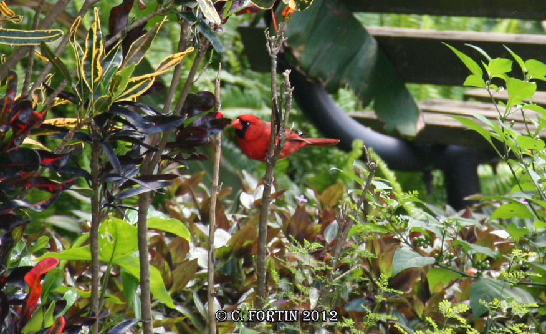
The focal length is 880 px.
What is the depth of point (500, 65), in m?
1.71
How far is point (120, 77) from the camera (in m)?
1.33
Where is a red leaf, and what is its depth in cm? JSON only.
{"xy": [35, 283], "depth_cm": 139.1}
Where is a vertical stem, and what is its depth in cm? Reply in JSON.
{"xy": [270, 167], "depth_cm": 154.1}
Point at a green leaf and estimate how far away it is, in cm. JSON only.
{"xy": [493, 293], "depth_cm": 167.4}
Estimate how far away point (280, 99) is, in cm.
150.4
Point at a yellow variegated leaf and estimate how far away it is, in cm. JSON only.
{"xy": [149, 77], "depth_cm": 139.7}
